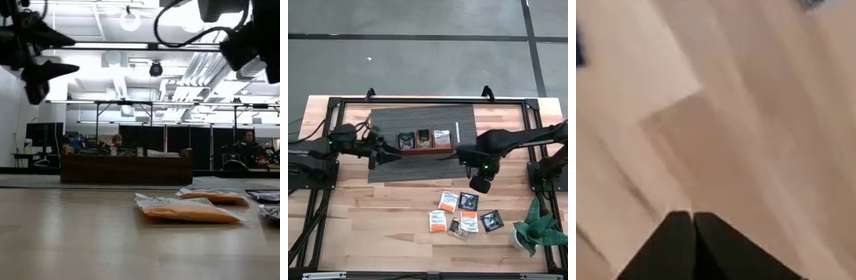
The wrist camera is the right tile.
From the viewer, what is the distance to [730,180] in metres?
0.244

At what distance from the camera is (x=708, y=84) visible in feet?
0.722

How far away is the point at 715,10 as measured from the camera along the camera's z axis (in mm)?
205

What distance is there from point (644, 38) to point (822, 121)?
0.082 metres

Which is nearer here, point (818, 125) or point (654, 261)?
point (654, 261)

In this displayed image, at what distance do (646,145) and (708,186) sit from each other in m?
0.035

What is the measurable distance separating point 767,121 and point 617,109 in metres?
0.063

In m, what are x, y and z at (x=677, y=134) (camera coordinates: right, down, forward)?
(-0.017, -0.003, 0.231)

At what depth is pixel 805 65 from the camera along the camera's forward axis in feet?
0.715

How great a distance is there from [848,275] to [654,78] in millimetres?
141

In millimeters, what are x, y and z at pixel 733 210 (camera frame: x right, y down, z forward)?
(7, 32, 252)

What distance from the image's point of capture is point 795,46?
0.701 feet

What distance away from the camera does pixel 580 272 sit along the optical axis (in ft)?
0.882

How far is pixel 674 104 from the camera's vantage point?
0.224 meters

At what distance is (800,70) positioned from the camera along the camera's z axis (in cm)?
21.9

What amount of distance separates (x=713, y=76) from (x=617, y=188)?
7.0 centimetres

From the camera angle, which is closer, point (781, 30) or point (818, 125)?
point (781, 30)

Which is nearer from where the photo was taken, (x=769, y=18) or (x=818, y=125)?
(x=769, y=18)

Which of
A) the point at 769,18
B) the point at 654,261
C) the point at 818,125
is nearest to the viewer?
the point at 654,261

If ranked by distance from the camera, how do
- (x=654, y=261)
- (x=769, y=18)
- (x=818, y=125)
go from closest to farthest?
(x=654, y=261), (x=769, y=18), (x=818, y=125)

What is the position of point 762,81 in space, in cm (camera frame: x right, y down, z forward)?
(1.8, -2.4, 22.0)

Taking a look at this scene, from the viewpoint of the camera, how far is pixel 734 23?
8.19 inches
